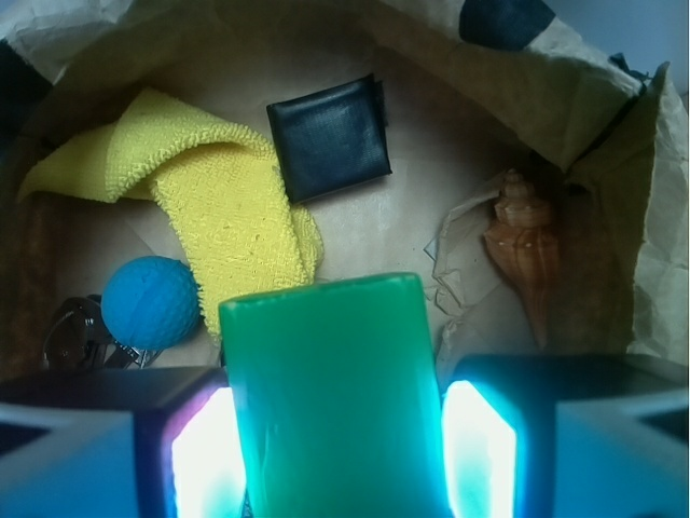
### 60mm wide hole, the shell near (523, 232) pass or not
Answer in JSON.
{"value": true}

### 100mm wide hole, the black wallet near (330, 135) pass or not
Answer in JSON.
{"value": true}

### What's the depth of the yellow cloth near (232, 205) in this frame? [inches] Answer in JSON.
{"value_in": 5.8}

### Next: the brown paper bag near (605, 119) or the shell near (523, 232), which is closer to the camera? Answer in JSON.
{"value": "brown paper bag"}

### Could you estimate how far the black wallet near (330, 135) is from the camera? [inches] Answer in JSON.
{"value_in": 5.8}

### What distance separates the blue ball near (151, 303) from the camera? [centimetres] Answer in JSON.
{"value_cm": 13.5}

